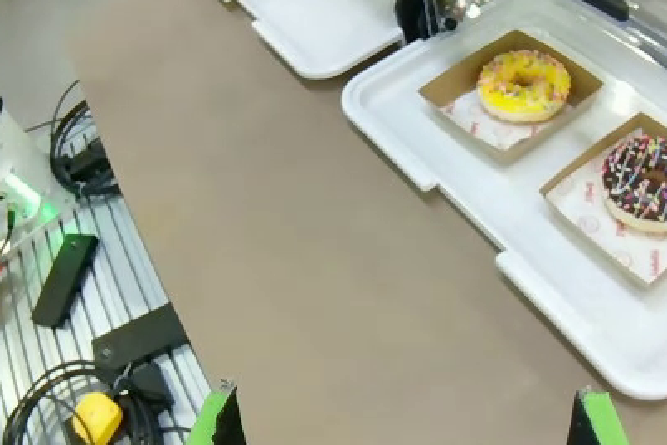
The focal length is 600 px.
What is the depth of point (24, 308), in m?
0.80
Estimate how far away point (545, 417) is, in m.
0.43
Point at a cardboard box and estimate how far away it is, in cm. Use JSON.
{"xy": [573, 193], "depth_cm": 50.9}
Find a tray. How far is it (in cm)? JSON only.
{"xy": [651, 341], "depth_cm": 43.5}
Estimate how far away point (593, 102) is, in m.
0.58
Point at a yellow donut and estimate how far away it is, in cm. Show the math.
Position in the image: (521, 85)
Endpoints: (478, 86), (569, 86)
Apparent span = 569 − 478 = 91 px
Real span ≈ 9.3 cm
Distance from the camera = focal length × real span / apparent span = 600 × 9.3 / 91 = 61.3 cm
